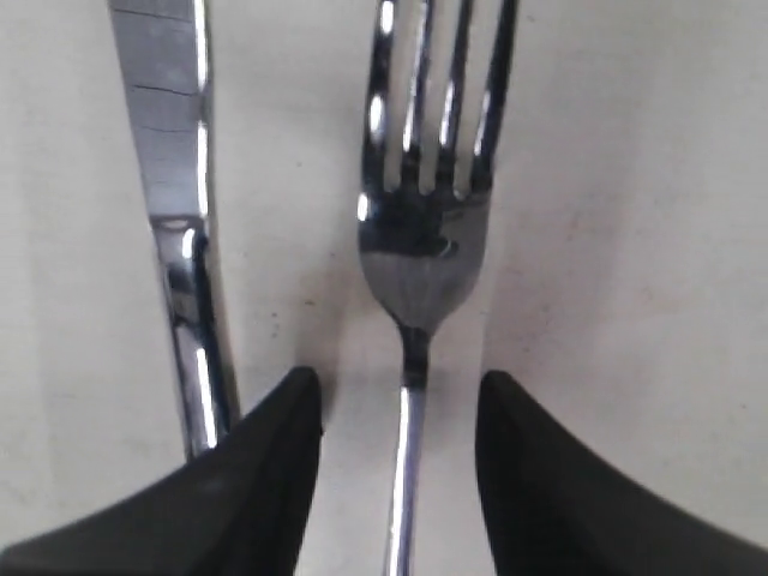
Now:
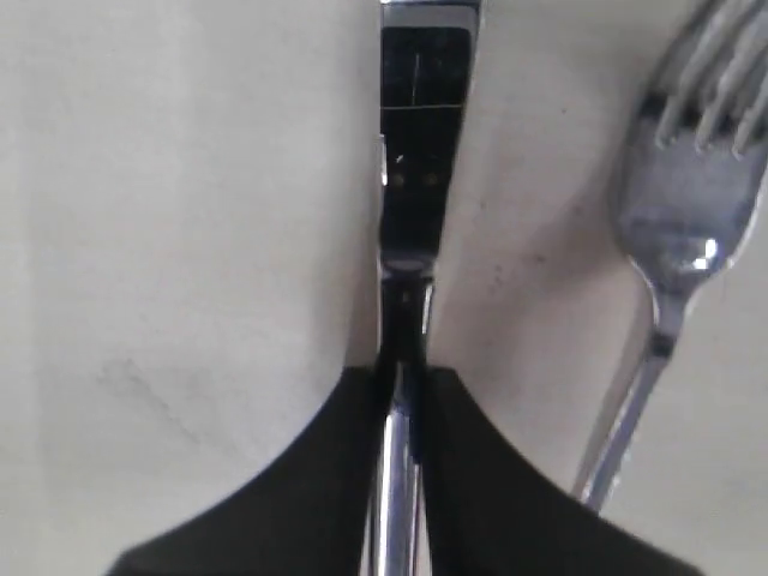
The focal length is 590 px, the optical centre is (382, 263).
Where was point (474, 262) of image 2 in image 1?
[249, 311]
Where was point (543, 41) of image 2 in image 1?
[265, 105]
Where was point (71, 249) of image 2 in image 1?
out of view
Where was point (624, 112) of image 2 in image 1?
[353, 161]
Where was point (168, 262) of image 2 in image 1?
out of view
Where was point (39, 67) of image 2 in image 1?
out of view
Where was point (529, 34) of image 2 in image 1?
[251, 100]
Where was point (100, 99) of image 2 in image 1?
out of view
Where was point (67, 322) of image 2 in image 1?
out of view
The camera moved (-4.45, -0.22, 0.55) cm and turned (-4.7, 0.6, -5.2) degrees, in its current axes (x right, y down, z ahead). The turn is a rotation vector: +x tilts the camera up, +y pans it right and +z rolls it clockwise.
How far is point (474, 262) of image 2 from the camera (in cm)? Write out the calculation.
Same point in image 1: (249, 311)
Lens distortion: small
Without the rotation = (249, 311) rotated by (4.7, -0.6, 5.2) degrees = (241, 250)
Shift in x = 241 - 474 = -233 px
Pixels from centre = 241 - 382 = -141 px
Depth = (focal length * move right - pixels from centre * move ahead) / shift = (590 * (-4.45) - (-141) * 0.55) / (-233) = (-2625.5 - (-77.55)) / (-233) = -2547.95 / (-233) = 10.9 cm
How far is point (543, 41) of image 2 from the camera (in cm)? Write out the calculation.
Same point in image 1: (265, 105)
Lens distortion: small
Without the rotation = (265, 105) rotated by (4.7, -0.6, 5.2) degrees = (273, 41)
Shift in x = 273 - 543 = -270 px
Pixels from centre = 273 - 382 = -109 px
Depth = (focal length * move right - pixels from centre * move ahead) / shift = (590 * (-4.45) - (-109) * 0.55) / (-270) = (-2625.5 - (-59.95)) / (-270) = -2565.55 / (-270) = 9.5 cm
